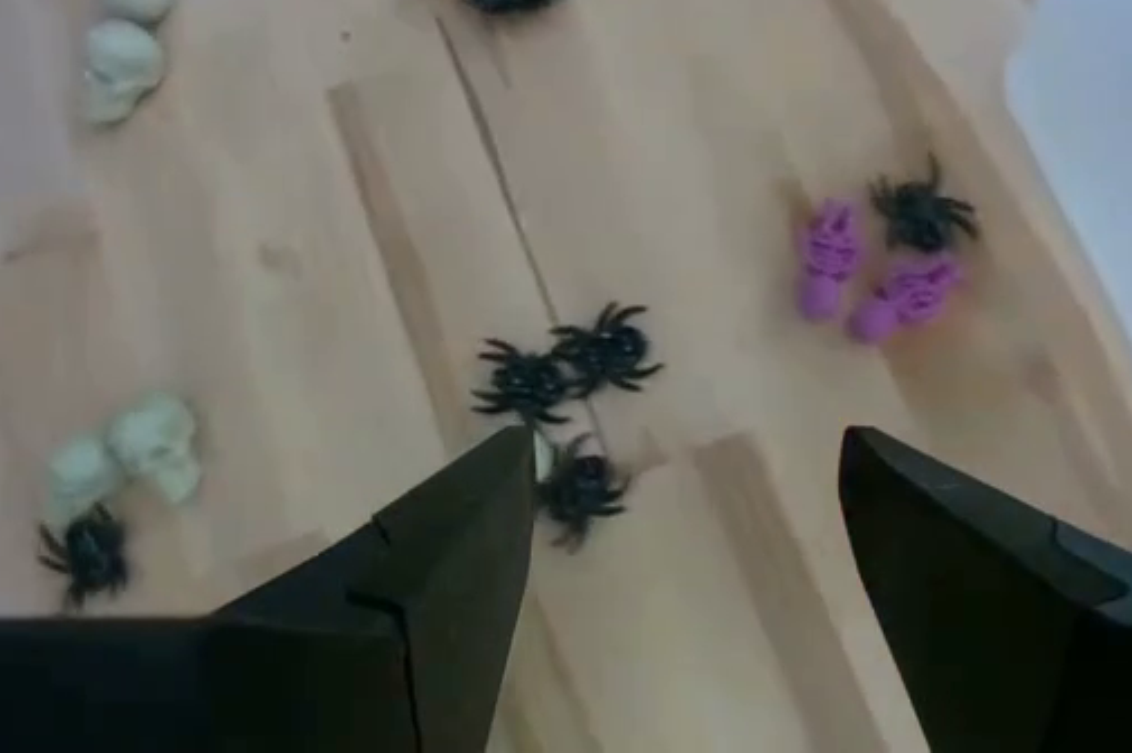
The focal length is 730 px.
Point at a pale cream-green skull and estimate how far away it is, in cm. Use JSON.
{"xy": [151, 431], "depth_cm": 21.1}
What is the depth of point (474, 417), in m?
0.219
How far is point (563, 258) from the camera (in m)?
0.225
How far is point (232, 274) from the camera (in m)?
0.233
